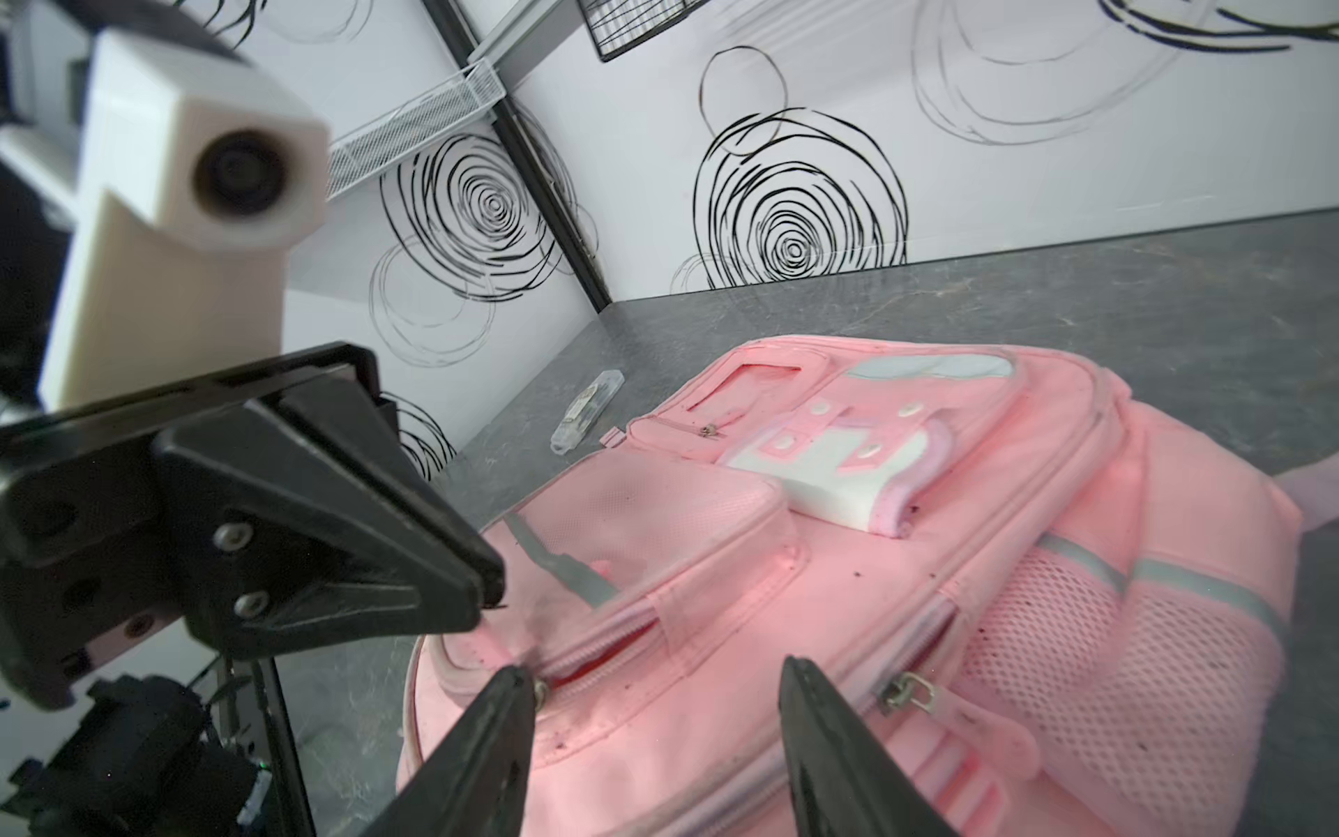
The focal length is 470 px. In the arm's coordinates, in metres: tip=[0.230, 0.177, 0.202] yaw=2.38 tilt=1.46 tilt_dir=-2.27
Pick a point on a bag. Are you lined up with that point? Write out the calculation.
Bag: at (936, 518)
Spot straight below the gripper: (756, 796)
Offset right in the picture ~ 0.083 m
Offset up in the picture ~ 0.084 m
Picture right, in the arm's axes = (cos(yaw), sin(yaw)) = (cos(2.38), sin(2.38)) = (-0.724, 0.690)
Picture up, in the arm's axes = (-sin(yaw), cos(yaw)) = (-0.690, -0.724)
Move = offset right * picture right + offset up * picture up = 0.083 * (-0.724, 0.690) + 0.084 * (-0.690, -0.724) = (-0.118, -0.004) m
Goal = tip + move = (0.230, 0.177) + (-0.118, -0.004) = (0.112, 0.173) m
Length of the move = sqrt((-0.118)**2 + (-0.004)**2) = 0.118 m
Lined up (within 0.02 m)? 0.118 >= 0.02, so no
